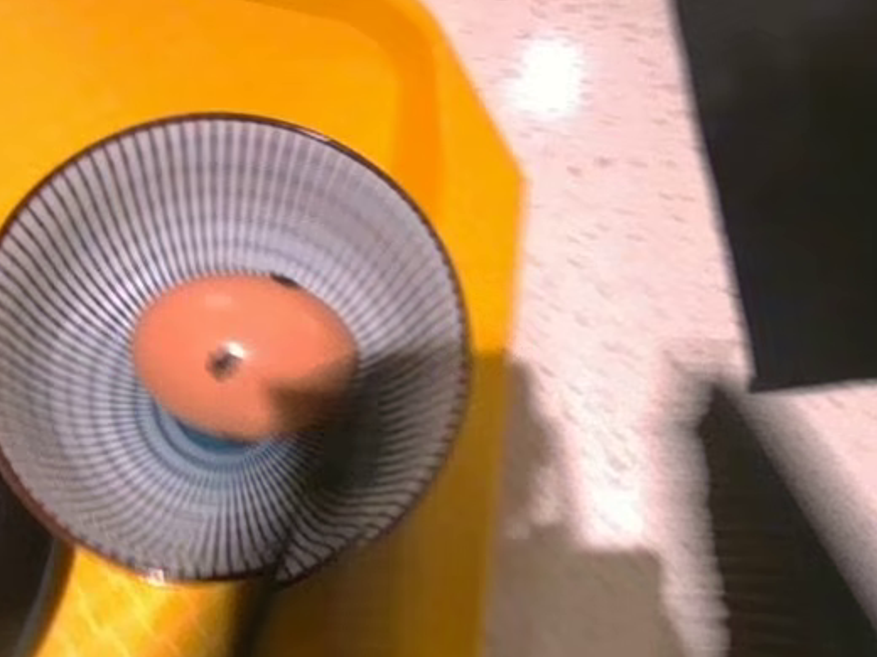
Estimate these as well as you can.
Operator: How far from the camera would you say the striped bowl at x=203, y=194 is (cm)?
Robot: 26.8 cm
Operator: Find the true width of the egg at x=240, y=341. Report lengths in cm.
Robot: 5.2 cm
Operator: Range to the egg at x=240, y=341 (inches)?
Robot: 9.9 in
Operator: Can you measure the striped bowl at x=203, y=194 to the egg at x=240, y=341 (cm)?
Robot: 4.3 cm
